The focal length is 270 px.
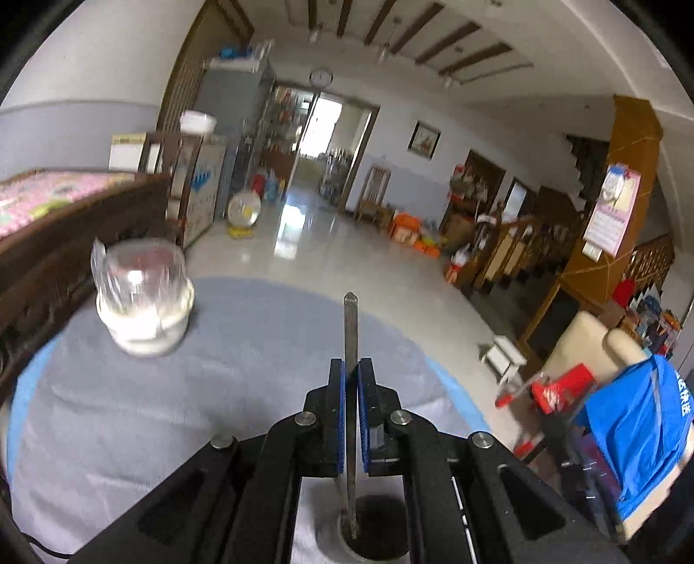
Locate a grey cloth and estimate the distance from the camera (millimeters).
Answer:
(130,412), 255 millimeters

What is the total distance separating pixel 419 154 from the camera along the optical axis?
392.5 centimetres

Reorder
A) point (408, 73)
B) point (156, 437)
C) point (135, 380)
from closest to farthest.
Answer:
point (156, 437) → point (135, 380) → point (408, 73)

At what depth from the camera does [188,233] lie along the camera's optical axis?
177.8 centimetres

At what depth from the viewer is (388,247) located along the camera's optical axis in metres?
3.621

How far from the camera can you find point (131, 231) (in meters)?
0.503

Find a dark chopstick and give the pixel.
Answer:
(349, 330)

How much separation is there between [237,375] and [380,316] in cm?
160.3

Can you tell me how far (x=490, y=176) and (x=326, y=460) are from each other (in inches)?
213.22

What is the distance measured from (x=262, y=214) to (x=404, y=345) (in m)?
3.023

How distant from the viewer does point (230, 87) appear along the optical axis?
5.876ft

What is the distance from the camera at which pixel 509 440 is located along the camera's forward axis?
1159mm

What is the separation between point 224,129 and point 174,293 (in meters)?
2.520

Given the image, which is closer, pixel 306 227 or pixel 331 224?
pixel 306 227

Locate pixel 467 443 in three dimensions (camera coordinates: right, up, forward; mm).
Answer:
(38, -45, 68)

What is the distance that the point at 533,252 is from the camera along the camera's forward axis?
107.64 inches

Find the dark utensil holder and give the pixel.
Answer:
(376,532)

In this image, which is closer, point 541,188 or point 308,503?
point 308,503

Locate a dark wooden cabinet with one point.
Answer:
(52, 243)

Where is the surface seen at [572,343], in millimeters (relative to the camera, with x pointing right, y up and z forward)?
(1466, -297, 1234)

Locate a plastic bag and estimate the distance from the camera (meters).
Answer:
(143, 300), 0.288 meters

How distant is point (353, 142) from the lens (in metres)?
3.879
